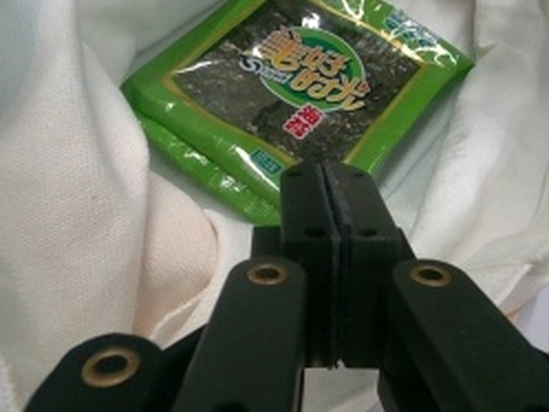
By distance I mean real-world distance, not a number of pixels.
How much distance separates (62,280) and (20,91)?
0.049m

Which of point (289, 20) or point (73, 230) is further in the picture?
point (289, 20)

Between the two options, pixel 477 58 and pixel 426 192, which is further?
pixel 477 58

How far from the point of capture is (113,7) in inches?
6.67

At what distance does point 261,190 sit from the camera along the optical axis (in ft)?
0.610

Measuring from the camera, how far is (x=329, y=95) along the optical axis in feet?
0.702

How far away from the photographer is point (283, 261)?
0.256 feet

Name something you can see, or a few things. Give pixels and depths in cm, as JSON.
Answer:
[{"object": "green packet", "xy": [303, 82], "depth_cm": 21.6}]

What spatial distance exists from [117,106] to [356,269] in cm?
10.2

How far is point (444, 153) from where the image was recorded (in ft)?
0.625

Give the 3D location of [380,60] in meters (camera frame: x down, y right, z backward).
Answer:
(-0.069, 0.050, -0.227)

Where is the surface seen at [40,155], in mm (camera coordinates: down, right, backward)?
(-13, -58, -121)

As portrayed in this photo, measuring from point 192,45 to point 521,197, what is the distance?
15.3 centimetres

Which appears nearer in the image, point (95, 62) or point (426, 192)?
point (95, 62)

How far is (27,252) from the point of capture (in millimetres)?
114

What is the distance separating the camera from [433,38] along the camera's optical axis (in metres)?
0.235

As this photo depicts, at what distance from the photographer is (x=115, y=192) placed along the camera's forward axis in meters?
0.131
